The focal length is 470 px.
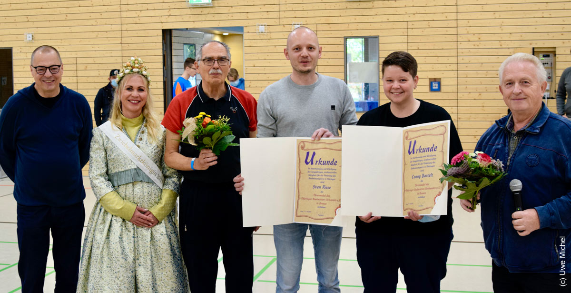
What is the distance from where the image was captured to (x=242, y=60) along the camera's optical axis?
46.8 ft

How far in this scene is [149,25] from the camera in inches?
372

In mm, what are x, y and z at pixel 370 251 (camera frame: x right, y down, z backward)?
(407, 504, -2258)

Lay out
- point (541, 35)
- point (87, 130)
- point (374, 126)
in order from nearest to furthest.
point (374, 126)
point (87, 130)
point (541, 35)

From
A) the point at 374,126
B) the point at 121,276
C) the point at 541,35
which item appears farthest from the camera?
the point at 541,35

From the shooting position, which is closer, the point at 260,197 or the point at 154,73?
the point at 260,197

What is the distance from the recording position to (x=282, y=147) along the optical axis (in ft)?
8.05

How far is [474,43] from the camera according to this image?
842cm

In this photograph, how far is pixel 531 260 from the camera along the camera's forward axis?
6.37ft

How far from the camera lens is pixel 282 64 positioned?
909 cm

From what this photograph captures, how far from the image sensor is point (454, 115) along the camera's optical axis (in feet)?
28.4

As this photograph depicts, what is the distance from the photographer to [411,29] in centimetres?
858

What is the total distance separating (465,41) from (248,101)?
6825 mm

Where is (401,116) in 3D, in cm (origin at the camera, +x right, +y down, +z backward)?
(55, -14, -223)

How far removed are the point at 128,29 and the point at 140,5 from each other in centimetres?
54

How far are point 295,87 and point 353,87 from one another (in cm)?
640

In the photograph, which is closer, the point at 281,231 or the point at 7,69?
the point at 281,231

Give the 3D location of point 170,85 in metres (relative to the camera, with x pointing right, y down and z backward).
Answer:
(-2.34, -1.23, -9.56)

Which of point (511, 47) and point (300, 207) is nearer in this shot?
point (300, 207)

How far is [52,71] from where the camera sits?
2.89m

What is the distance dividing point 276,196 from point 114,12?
27.6 feet

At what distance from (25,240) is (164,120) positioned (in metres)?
1.18

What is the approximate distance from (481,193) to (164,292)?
1753mm
